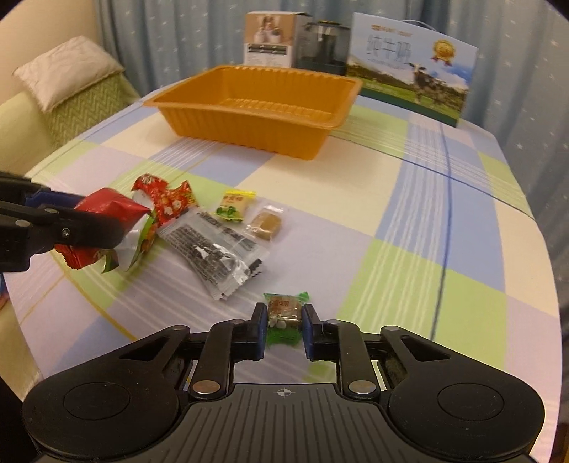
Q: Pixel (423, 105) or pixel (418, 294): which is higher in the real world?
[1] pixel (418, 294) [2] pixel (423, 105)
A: 2
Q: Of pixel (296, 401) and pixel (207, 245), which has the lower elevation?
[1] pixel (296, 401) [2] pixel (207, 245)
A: 2
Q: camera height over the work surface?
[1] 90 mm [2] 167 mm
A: 2
